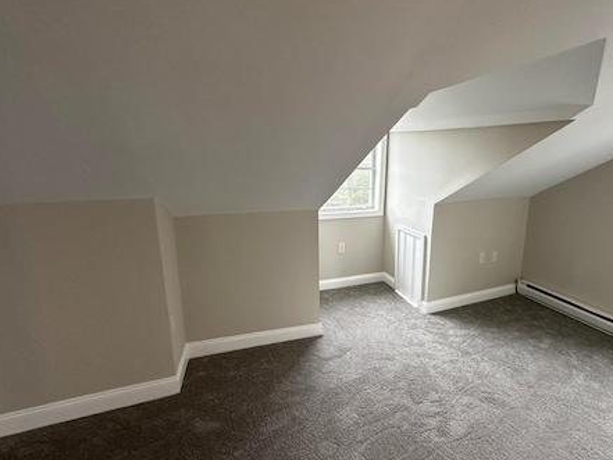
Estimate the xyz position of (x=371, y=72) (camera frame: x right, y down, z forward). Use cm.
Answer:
(26, -59, 140)

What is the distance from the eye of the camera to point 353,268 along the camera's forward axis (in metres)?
4.03

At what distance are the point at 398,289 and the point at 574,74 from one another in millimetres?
2584

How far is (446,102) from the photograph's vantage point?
2.08 m

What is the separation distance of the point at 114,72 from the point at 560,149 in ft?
8.14

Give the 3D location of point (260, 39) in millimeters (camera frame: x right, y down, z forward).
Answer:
(-131, -591, 1204)

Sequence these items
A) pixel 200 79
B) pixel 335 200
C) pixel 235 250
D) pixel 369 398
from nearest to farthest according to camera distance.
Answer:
pixel 200 79 → pixel 369 398 → pixel 235 250 → pixel 335 200

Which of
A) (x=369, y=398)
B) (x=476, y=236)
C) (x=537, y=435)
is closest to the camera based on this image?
(x=537, y=435)

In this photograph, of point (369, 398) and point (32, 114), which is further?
point (369, 398)

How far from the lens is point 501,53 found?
1361 mm

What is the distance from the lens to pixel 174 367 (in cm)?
243

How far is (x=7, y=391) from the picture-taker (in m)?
2.17

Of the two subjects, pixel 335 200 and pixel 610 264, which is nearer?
pixel 610 264

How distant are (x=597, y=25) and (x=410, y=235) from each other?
2335 millimetres

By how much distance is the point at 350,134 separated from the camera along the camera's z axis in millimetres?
1837

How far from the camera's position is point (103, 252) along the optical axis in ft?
7.15

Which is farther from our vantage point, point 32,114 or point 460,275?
point 460,275

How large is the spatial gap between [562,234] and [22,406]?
4.07 metres

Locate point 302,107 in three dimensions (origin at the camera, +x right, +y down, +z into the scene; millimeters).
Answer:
(-4, -506, 1576)

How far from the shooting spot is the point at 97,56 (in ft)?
3.95

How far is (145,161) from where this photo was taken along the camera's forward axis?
1.84m

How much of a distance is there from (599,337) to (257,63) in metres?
3.22

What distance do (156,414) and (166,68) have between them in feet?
6.20
